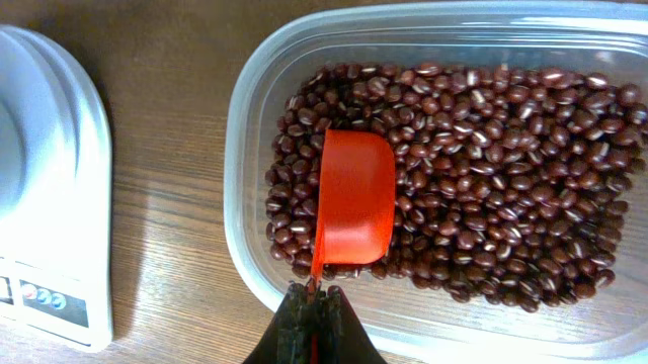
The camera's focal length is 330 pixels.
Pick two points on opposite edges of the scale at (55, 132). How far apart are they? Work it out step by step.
Real size ≈ 21.5 cm
Opposite edges: (56, 43), (56, 339)
Size in the image = 339 - 43 = 296 px
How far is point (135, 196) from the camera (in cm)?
23.3
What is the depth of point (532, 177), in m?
0.125
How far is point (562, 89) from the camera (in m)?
0.116
